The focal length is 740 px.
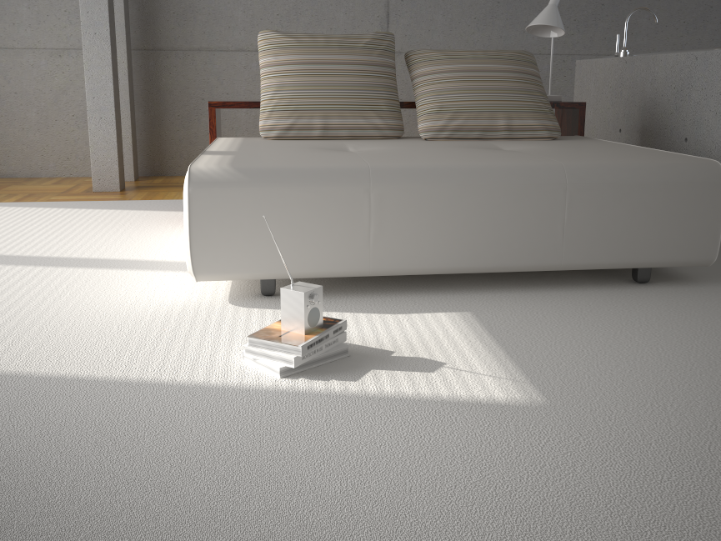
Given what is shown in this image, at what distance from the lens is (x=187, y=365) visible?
7.27 feet

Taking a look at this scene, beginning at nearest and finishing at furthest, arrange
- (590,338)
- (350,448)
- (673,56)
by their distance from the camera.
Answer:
(350,448)
(590,338)
(673,56)

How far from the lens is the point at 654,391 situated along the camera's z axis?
79.6 inches

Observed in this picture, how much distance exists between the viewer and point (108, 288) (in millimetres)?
3020

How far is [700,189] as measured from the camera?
2913 mm

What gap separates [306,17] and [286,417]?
5178 millimetres

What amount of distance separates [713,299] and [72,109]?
17.7 feet

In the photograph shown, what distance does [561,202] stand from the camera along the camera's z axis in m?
2.86

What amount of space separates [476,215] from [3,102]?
198 inches

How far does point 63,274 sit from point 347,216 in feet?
4.40

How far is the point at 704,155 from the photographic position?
4116mm

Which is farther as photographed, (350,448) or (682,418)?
(682,418)

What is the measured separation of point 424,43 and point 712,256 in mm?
4144

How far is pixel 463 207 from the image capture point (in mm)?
2819

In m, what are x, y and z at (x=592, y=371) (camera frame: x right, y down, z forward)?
(0.68, 0.29, 2.16)

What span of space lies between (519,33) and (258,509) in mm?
5990

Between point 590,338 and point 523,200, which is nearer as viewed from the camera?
point 590,338

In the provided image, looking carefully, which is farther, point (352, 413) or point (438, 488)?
point (352, 413)

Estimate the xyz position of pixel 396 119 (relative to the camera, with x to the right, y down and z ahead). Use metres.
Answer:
(0.20, -0.83, 4.00)

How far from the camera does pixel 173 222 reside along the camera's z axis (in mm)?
4400

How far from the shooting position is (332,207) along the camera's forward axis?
9.06ft

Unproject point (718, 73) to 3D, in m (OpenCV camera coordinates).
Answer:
(1.97, -1.08, 3.95)

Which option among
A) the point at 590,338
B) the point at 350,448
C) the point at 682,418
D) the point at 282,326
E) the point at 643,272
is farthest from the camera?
the point at 643,272
